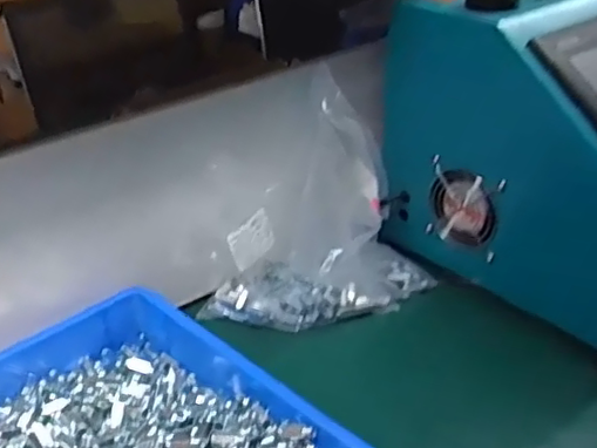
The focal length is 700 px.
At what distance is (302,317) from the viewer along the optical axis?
2.419 ft

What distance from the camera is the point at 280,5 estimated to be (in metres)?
1.96

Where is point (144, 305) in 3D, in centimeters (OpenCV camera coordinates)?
(-15.6, 8.3, 68.9)

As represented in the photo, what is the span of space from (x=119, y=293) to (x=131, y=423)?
0.16m

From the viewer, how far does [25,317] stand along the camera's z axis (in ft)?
2.11

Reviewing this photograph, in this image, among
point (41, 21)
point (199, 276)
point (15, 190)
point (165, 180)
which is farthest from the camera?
point (41, 21)

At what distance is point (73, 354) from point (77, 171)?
0.18m

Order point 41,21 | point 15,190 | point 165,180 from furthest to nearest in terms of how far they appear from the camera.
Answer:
point 41,21 → point 165,180 → point 15,190

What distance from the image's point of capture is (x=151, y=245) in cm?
69.6

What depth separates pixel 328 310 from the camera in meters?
0.74

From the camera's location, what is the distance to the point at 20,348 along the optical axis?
24.51 inches

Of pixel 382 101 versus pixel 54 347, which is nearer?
pixel 54 347

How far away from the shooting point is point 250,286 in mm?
717

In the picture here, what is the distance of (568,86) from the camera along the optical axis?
64.2cm

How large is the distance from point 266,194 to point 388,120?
0.17 metres

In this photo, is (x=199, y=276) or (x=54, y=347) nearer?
(x=54, y=347)

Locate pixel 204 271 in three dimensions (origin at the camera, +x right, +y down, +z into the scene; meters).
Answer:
(-0.105, 0.053, 0.755)

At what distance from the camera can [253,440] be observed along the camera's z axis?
535mm

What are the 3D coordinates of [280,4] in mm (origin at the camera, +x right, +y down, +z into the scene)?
(-57, -594, 1960)

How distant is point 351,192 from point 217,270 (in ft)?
0.55

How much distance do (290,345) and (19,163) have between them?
33.1 cm

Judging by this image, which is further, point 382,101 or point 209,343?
point 382,101

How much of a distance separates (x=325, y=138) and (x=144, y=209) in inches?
7.63
